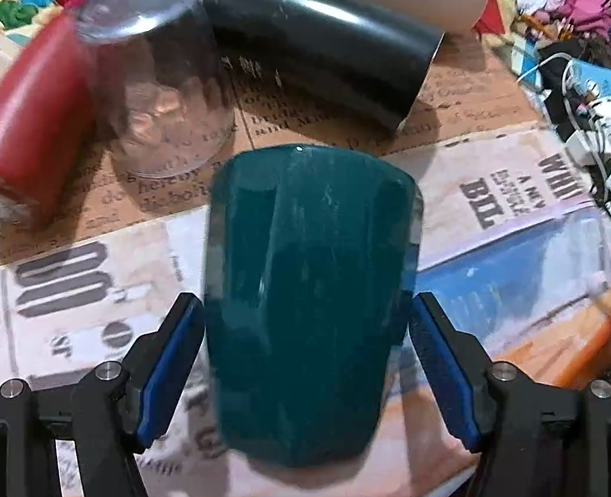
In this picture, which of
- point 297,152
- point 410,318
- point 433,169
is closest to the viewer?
point 297,152

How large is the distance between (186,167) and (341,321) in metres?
0.116

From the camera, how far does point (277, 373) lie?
96mm

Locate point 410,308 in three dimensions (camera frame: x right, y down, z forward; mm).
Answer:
(34, 20, 113)

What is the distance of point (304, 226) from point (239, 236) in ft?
0.060

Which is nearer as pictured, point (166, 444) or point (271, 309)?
point (271, 309)

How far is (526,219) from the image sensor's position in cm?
17.7

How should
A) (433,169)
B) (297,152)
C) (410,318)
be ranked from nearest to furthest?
1. (297,152)
2. (410,318)
3. (433,169)

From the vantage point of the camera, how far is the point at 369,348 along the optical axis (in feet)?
0.330

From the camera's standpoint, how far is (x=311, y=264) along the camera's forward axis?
0.303 feet

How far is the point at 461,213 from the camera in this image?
0.573 ft

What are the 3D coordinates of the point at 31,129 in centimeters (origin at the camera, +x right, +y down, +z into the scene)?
(-12.1, -4.8, 11.9)

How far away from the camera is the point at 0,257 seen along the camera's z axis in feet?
0.474

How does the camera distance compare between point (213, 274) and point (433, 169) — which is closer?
point (213, 274)

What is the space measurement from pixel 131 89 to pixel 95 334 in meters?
0.106

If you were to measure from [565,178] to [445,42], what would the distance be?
0.136 metres

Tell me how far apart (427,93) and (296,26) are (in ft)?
0.336

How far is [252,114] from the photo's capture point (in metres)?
0.188

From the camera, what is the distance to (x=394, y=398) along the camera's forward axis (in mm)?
140

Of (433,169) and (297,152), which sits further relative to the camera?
(433,169)

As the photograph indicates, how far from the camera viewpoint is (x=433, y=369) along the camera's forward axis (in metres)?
0.094

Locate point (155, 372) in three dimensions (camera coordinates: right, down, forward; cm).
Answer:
(-3.6, 3.0, 7.8)

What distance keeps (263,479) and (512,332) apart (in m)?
0.130
